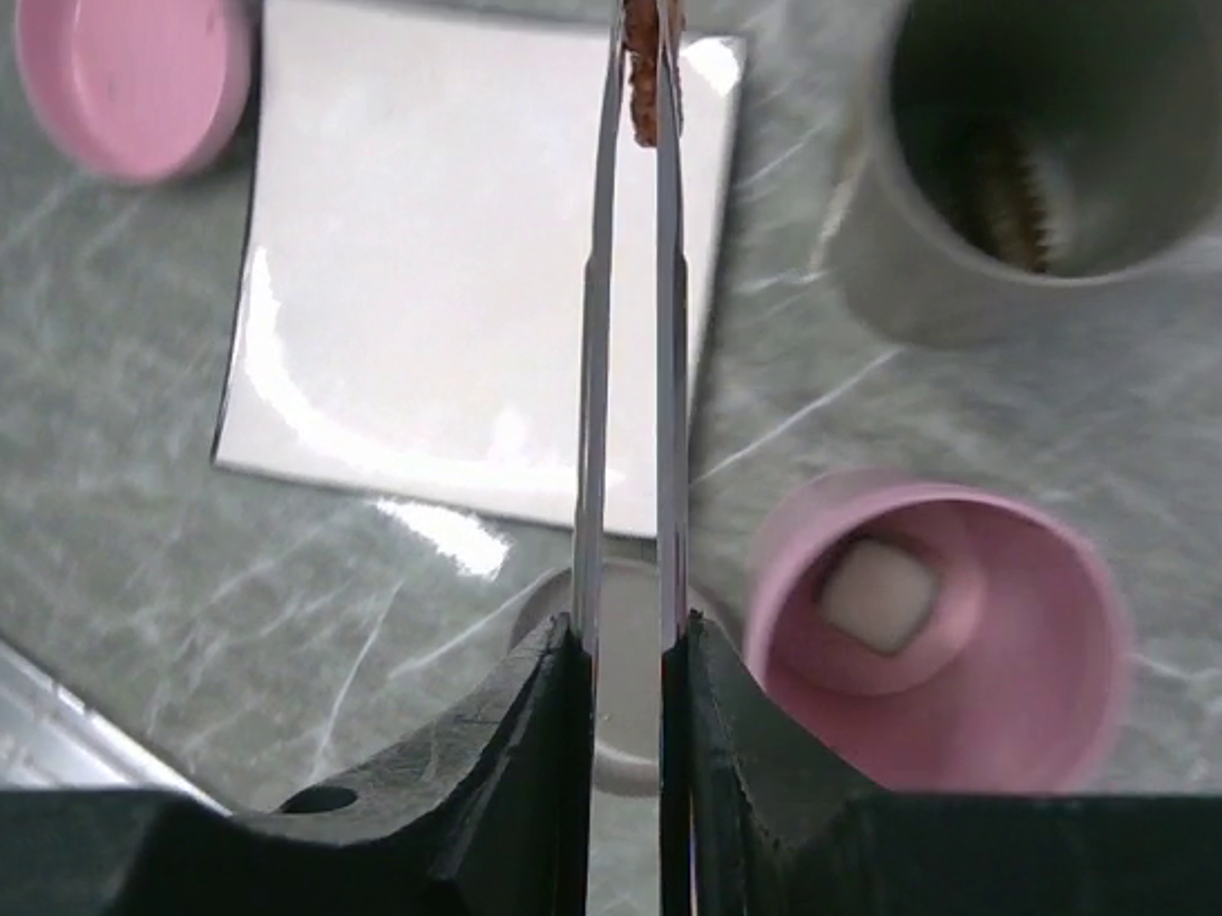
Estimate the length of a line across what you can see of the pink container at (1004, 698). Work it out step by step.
True size ≈ 10.6 cm
Edge pixels: (750, 612), (1129, 659)
Apparent size = √((1129 - 750)² + (659 - 612)²) = 382 px
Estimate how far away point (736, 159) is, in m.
0.389
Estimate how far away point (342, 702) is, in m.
0.434
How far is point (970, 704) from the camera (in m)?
0.342
